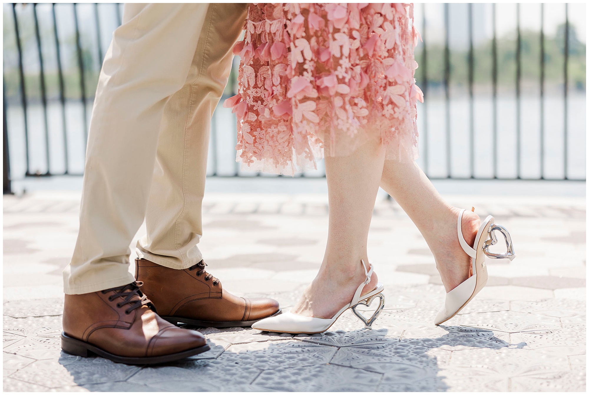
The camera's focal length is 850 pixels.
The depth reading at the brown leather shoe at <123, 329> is 162 cm.
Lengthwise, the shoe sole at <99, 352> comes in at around 28 cm.
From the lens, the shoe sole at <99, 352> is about 163 cm away.
